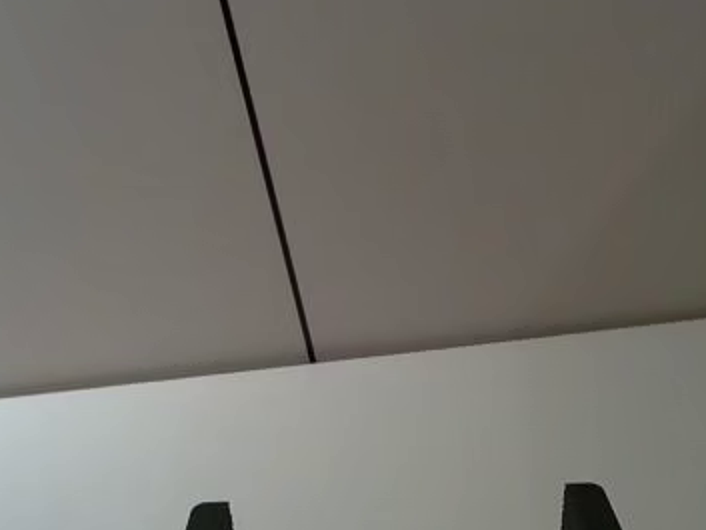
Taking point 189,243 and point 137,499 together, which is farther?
point 189,243

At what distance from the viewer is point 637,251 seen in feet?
1.65

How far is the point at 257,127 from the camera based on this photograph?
472 mm

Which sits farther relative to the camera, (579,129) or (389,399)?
(389,399)

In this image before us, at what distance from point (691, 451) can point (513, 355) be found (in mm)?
129

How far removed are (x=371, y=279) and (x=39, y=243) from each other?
0.22 meters

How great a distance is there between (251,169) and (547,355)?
8.81 inches

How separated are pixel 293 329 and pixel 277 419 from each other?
71 mm

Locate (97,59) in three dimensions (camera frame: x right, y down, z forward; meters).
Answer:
(-0.143, -0.114, 0.451)

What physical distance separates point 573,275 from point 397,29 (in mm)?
196

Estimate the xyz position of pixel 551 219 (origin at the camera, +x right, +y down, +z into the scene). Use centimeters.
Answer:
(12.4, -2.8, 49.3)

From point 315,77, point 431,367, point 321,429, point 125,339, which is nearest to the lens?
point 315,77

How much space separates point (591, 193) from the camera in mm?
483

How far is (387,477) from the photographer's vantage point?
446 millimetres

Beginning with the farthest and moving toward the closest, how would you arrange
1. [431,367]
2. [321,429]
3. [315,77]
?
[431,367]
[321,429]
[315,77]

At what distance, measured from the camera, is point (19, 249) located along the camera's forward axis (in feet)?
1.70

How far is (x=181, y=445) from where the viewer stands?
493mm

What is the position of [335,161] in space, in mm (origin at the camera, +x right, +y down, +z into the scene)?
(-10, -62, 478)

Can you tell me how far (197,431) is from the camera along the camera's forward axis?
501 millimetres

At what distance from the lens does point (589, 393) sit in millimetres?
478

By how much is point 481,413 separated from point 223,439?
0.16m

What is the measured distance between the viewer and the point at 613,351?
50.6cm

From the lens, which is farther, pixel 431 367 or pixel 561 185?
pixel 431 367
